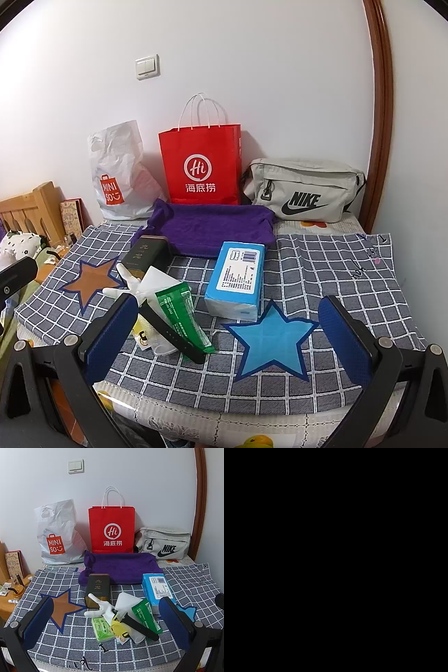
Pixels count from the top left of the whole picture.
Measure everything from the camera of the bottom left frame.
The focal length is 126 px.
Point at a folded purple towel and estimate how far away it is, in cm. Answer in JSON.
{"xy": [121, 568], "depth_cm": 60.6}
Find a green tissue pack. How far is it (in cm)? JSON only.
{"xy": [102, 629], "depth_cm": 30.5}
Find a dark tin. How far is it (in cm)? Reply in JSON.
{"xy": [98, 588], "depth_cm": 40.3}
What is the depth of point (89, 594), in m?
0.358
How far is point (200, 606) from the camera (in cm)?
36.1
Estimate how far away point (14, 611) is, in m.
0.352
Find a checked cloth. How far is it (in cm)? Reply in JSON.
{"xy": [72, 642], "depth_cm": 29.1}
